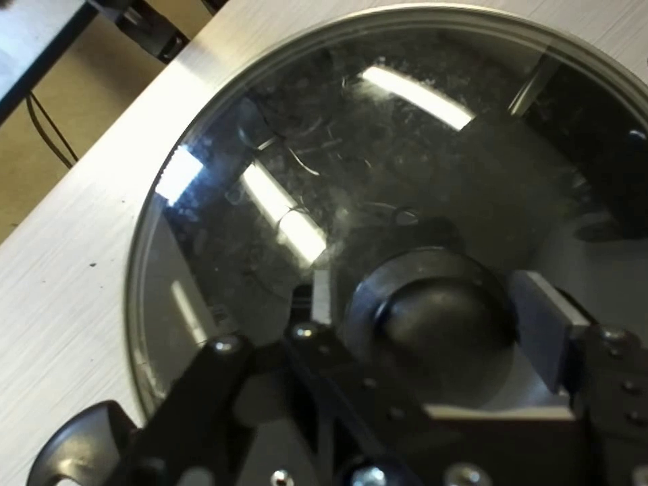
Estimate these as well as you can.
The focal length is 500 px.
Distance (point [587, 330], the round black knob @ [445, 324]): 1.6 inches
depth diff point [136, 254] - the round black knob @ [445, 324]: 1.8 inches
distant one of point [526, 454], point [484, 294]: point [484, 294]
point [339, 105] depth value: 7.3 inches
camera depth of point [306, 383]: 4.4 inches
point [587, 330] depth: 4.9 inches
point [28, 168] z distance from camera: 46.9 inches
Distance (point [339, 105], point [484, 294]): 3.4 inches
